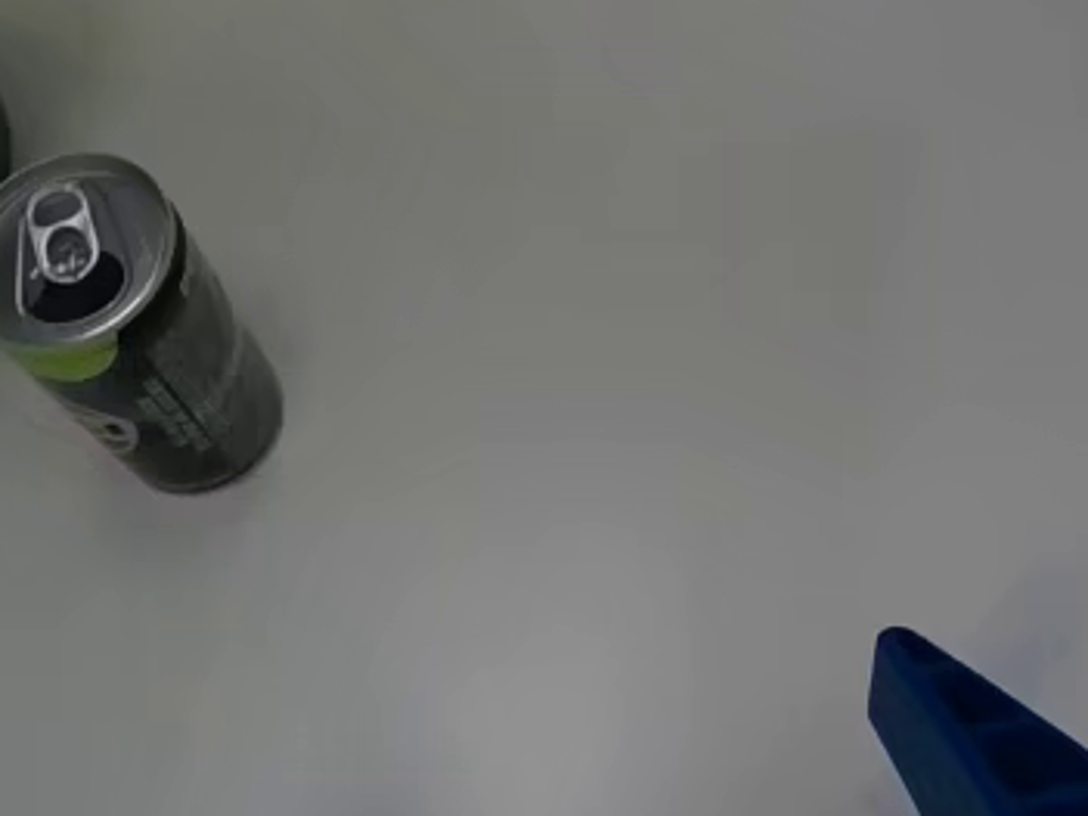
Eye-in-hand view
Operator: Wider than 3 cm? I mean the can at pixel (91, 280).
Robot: Yes
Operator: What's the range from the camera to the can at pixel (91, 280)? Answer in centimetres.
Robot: 27.8 cm
